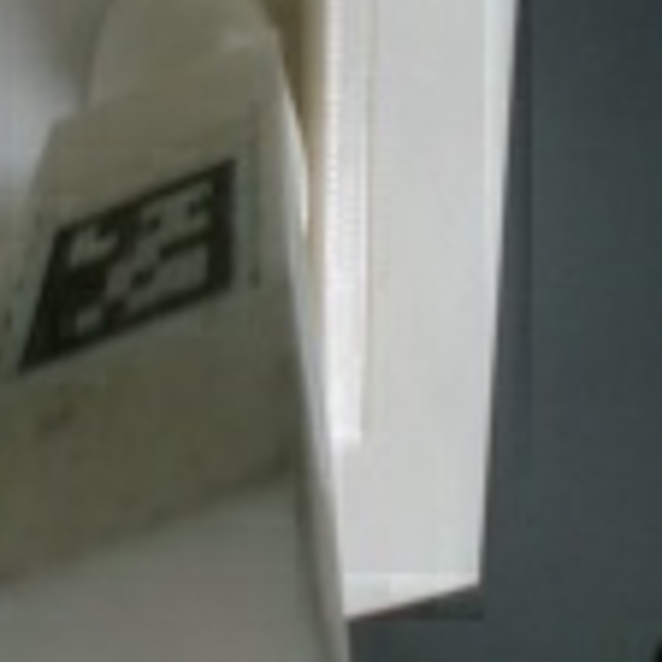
Estimate the camera's range to pixel (x=404, y=463).
a: 332 mm b: 152 mm
b: 152 mm
Give me the difference in range between pixel (x=653, y=529) and pixel (x=203, y=26), the first being farther.
a: 74 mm b: 45 mm c: 120 mm
a: 74 mm
Depth to pixel (x=387, y=333), please.
a: 145 mm b: 238 mm
a: 145 mm
